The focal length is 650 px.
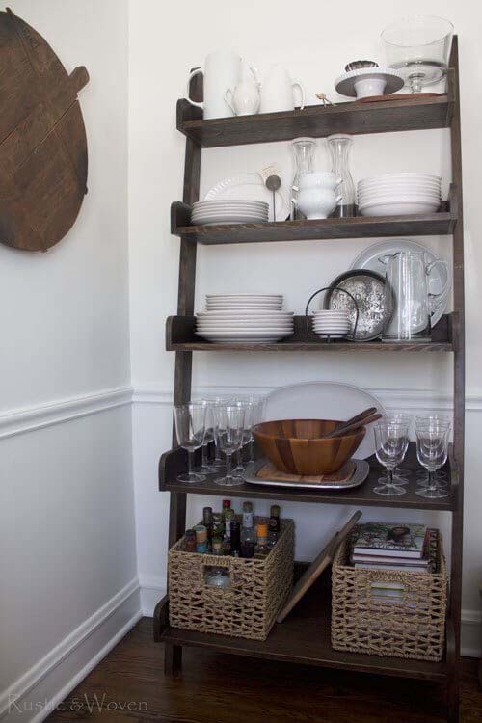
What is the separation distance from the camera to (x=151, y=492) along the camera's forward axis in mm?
2359

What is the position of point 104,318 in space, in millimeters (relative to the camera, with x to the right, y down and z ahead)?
(-450, -141, 2154)

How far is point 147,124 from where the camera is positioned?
2275 mm

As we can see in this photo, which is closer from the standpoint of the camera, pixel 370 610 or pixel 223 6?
pixel 370 610

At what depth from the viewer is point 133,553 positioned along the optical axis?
93.4 inches

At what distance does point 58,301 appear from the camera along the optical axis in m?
1.88

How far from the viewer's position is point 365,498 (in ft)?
5.73

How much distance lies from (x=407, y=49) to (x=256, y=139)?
0.52 meters

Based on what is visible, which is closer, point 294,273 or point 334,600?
point 334,600

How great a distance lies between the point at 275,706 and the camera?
1858mm

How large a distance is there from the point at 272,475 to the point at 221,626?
0.47 metres

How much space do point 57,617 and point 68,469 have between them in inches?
16.5

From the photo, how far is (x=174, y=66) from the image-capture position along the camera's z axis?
7.32ft

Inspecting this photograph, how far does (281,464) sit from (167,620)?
1.96ft

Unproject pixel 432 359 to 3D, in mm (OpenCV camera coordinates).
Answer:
(605, -8, 2064)

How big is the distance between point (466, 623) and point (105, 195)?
71.3 inches

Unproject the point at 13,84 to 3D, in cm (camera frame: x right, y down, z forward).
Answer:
(-57, -69, 162)

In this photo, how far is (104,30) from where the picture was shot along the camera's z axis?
211 cm

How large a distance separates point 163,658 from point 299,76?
1.93m

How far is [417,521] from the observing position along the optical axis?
2113 millimetres
